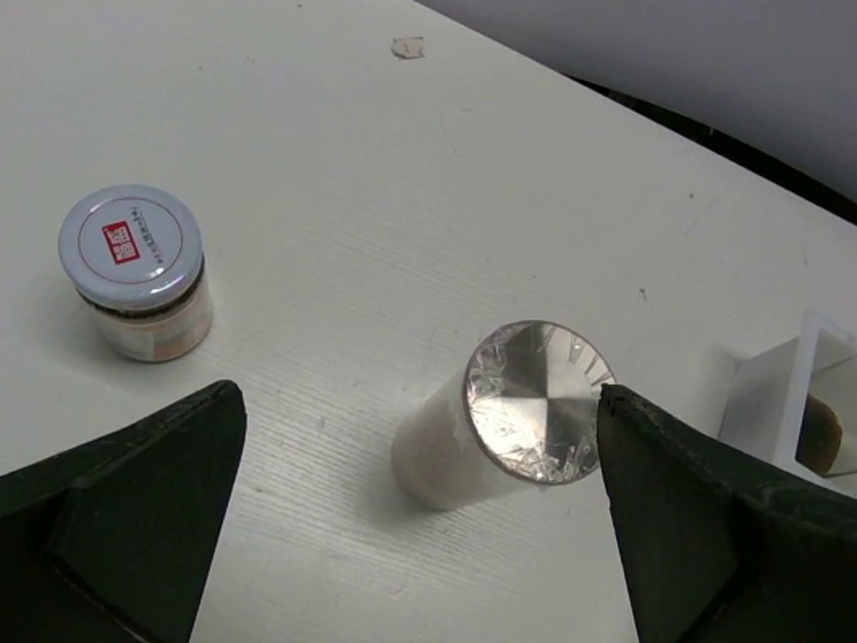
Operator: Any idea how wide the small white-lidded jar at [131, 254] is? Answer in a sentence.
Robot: A grasp on the small white-lidded jar at [131, 254] requires a jaw opening of about 5.8 cm.
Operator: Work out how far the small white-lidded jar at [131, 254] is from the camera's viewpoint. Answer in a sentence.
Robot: In this image, the depth of the small white-lidded jar at [131, 254] is roughly 28.8 cm.
